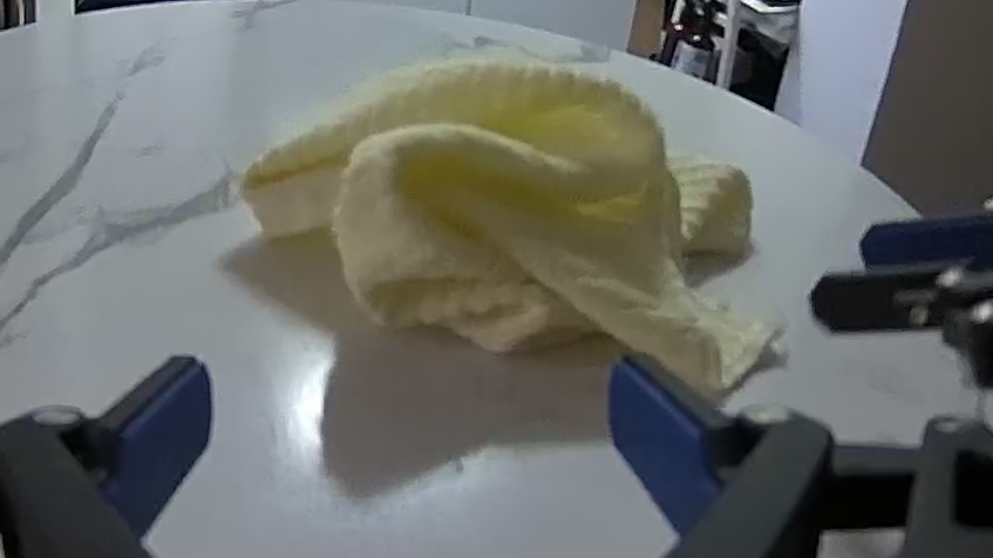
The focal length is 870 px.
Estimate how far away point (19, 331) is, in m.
0.25
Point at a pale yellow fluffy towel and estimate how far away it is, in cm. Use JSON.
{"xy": [505, 204], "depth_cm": 26.3}
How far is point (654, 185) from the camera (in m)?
0.29
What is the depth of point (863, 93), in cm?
119.8
